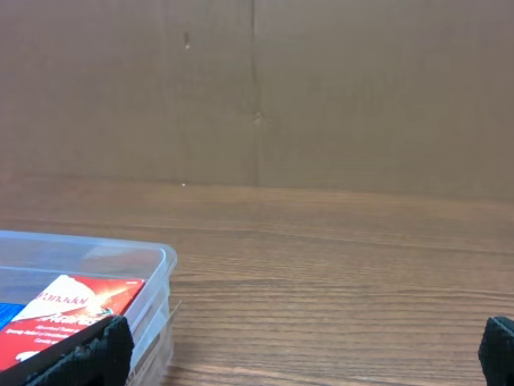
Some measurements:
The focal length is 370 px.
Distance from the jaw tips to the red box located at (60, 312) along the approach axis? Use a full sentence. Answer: The gripper's remaining advance to be level with the red box located at (60, 312) is 12.1cm.
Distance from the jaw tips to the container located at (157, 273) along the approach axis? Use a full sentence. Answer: The gripper's remaining advance to be level with the container located at (157, 273) is 13.7cm.
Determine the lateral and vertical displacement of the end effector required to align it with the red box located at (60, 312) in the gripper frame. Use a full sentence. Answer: To center the red box located at (60, 312) on the tool axis, the gripper moves 16.4cm left and 10.0cm down.
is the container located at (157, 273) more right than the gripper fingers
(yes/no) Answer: No
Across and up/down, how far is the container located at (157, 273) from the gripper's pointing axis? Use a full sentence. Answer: The sideways and vertical offset from the gripper's axis to the container located at (157, 273) is 9.9cm left and 7.7cm down.
